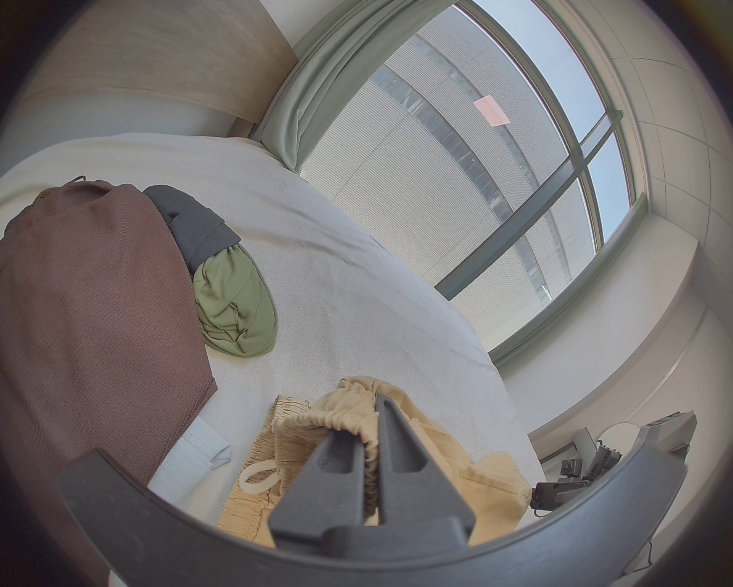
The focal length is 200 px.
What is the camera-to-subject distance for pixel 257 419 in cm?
15.6

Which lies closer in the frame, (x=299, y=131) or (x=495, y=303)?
(x=299, y=131)

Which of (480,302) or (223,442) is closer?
(223,442)

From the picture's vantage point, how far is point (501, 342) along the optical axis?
5.914ft

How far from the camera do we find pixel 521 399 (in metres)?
1.424

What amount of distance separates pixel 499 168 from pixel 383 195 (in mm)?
834

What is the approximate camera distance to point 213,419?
0.418 feet

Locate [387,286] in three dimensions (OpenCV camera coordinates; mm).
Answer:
(71, -27, 664)

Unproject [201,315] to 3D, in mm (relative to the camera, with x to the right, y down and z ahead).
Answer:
(-169, 22, 166)

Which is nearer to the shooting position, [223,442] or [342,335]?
[223,442]

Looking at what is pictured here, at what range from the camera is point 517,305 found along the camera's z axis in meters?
1.588

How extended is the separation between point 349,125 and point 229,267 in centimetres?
111.1

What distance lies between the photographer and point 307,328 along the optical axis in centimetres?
28.5

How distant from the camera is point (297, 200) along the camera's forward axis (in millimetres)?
616

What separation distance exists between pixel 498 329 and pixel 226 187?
2.212m

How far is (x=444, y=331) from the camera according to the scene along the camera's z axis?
776 millimetres

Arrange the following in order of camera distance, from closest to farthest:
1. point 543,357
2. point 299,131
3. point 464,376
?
point 464,376 < point 299,131 < point 543,357

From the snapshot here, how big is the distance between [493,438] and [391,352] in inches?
17.30

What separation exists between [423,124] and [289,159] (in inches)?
30.39

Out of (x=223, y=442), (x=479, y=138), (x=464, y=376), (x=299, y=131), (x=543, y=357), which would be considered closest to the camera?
(x=223, y=442)

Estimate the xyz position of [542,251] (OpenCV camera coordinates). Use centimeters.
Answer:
(146.7, -35.4, 129.8)

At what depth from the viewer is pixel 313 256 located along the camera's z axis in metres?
0.435

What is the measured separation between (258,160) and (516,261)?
70.05 inches
